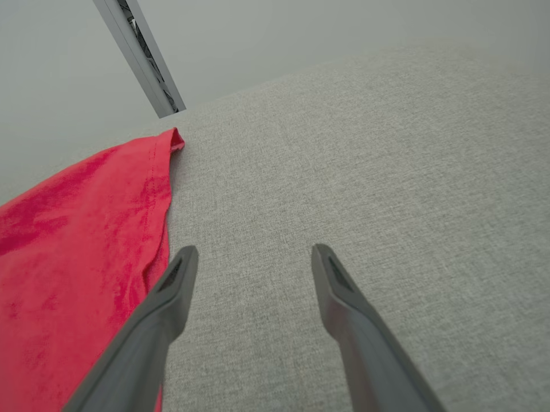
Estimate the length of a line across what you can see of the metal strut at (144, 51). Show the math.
Real size ≈ 6.8 cm
Edge pixels: (126, 61), (158, 45)
Size in pixels = √((158 − 126)² + (61 − 45)²) = 36 px
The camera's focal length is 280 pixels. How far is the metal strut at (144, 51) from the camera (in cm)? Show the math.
Depth = focal length × real size / size in pixels = 280 × 6.8 / 36 = 52.9 cm
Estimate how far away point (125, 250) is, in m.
0.179
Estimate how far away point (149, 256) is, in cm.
17.0
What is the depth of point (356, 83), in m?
0.266
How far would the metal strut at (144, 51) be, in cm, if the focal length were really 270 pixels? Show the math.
Depth = focal length × real size / size in pixels = 270 × 6.8 / 36 = 51.0 cm
